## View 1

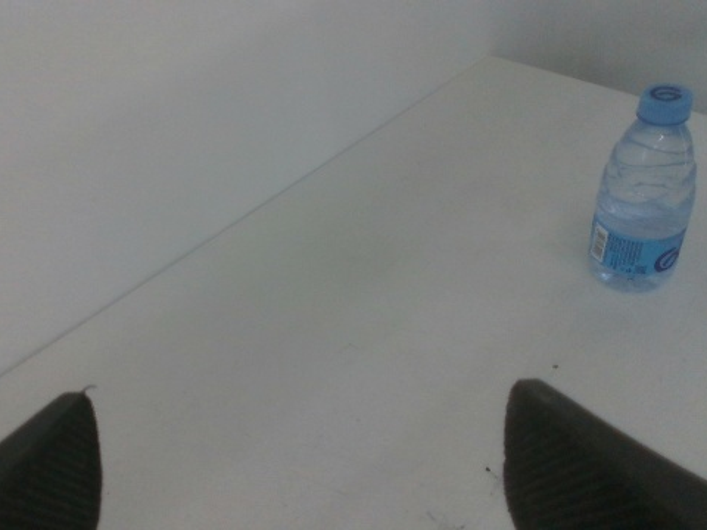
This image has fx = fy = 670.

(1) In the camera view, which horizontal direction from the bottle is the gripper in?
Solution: left
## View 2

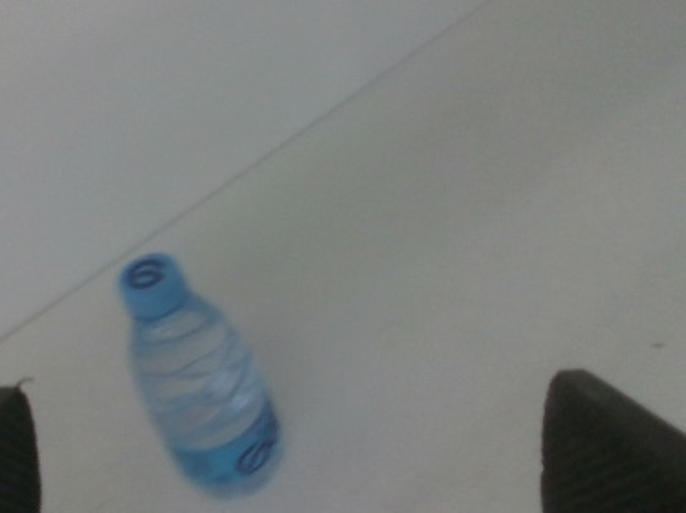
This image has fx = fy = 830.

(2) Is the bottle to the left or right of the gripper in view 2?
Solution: left
